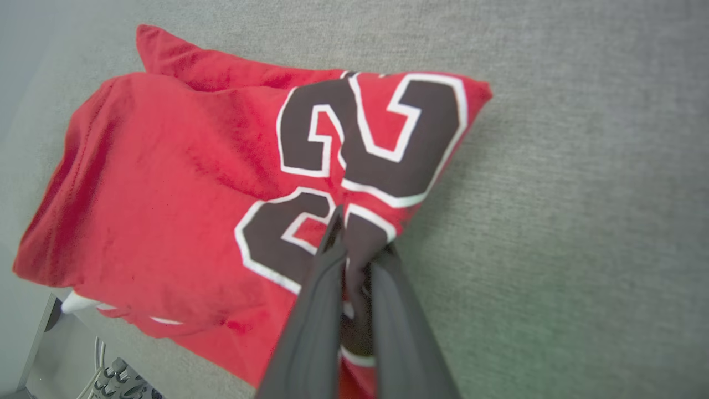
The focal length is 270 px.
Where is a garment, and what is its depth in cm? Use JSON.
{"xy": [167, 183], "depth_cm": 12.6}
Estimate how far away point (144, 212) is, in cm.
12.8
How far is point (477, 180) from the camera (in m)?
0.11
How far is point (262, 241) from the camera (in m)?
0.09
